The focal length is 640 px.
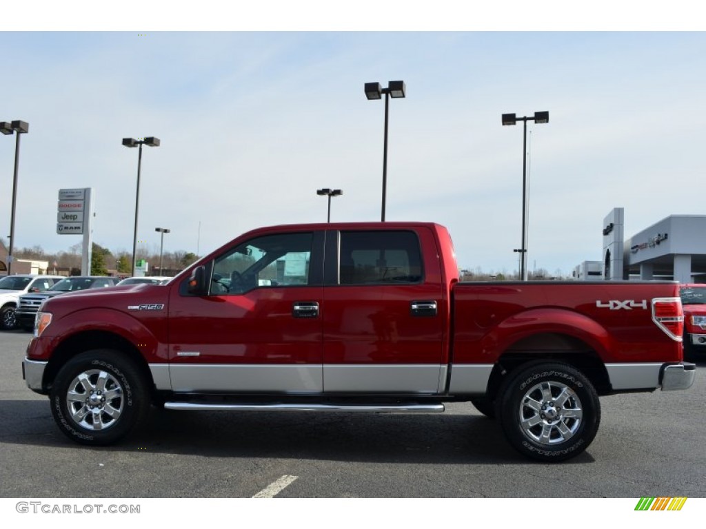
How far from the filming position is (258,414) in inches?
296

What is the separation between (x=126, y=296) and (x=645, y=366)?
4.69 meters

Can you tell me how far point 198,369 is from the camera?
577 cm

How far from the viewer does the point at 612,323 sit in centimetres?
558

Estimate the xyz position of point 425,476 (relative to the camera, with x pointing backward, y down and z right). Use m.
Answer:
(-5.09, 1.68, 0.57)

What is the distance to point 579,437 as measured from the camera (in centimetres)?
550

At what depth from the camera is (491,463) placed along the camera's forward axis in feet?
18.0

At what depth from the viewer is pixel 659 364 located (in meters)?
5.61

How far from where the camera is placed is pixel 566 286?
5609 mm

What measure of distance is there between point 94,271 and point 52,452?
71.4 m

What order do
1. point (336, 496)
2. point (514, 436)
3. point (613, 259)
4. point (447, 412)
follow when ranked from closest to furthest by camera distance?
1. point (336, 496)
2. point (514, 436)
3. point (447, 412)
4. point (613, 259)

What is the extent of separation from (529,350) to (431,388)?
3.13ft

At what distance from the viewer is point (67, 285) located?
62.3 ft

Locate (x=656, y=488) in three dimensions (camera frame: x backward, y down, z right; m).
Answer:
(-4.85, 1.70, 2.30)

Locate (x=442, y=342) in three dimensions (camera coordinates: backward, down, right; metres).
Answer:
(-5.62, 0.68, 0.79)

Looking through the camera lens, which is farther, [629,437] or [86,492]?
[629,437]

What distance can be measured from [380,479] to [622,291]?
264 cm

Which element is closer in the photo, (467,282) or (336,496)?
(336,496)

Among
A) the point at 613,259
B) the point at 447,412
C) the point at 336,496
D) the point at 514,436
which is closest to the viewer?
the point at 336,496

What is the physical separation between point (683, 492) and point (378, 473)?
227 centimetres

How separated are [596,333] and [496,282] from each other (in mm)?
943

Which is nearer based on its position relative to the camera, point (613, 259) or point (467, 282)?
point (467, 282)

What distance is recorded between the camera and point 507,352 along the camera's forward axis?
5789mm
